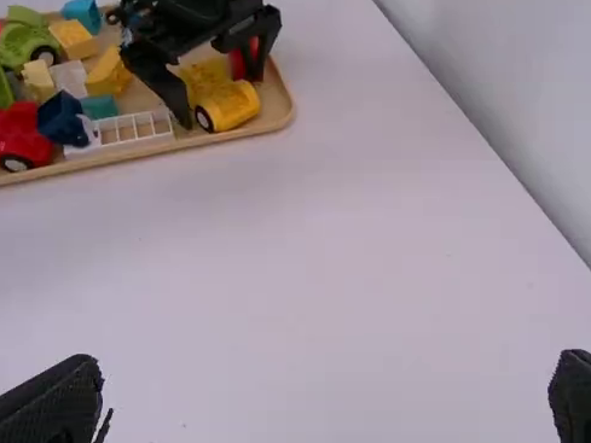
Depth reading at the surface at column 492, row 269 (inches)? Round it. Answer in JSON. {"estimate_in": 15}
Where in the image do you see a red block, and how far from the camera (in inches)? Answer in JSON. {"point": [238, 60], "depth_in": 19}
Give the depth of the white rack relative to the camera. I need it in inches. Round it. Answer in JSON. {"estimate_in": 18}
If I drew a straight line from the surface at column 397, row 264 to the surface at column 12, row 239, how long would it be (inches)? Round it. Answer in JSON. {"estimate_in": 12}
